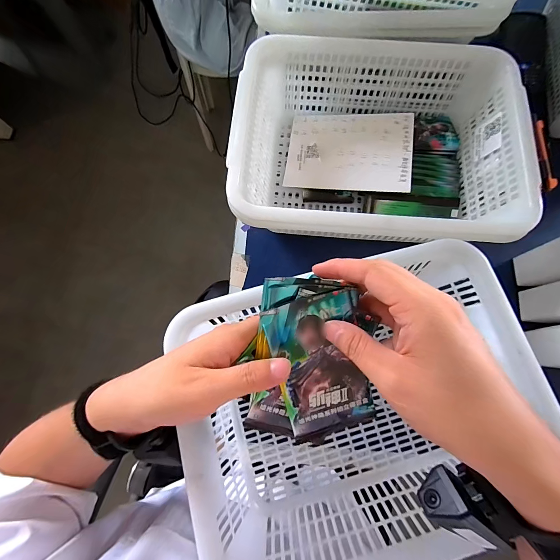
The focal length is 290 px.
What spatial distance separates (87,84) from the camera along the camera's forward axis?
1528mm

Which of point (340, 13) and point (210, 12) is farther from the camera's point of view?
point (210, 12)

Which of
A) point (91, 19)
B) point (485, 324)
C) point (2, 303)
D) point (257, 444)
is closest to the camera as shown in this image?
point (485, 324)

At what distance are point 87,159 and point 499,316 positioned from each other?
2.077 metres

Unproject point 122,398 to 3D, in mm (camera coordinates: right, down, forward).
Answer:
(-124, 93, 224)

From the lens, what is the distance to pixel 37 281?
1246 millimetres

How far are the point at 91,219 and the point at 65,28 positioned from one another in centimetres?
91.7

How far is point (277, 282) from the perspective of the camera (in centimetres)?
21.6

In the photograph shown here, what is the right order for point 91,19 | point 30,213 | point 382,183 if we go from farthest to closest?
point 30,213 → point 91,19 → point 382,183

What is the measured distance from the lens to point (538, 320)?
1.214 feet

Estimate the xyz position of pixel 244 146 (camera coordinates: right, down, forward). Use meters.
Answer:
(-0.043, -0.161, 0.345)

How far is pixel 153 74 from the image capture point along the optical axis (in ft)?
3.406

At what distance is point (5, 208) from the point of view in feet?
4.919

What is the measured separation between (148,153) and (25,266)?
28.01 inches

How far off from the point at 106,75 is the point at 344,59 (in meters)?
1.776

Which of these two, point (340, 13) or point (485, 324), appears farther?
point (340, 13)

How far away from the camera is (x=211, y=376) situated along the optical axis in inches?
8.10

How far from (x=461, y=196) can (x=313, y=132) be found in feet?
0.783

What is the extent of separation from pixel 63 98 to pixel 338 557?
6.933 ft

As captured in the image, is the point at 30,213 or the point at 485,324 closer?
the point at 485,324

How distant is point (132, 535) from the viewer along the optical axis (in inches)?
12.52

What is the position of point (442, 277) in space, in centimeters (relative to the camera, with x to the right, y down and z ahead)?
(19.7, -0.2, 34.6)

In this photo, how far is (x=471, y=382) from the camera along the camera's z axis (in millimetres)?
155
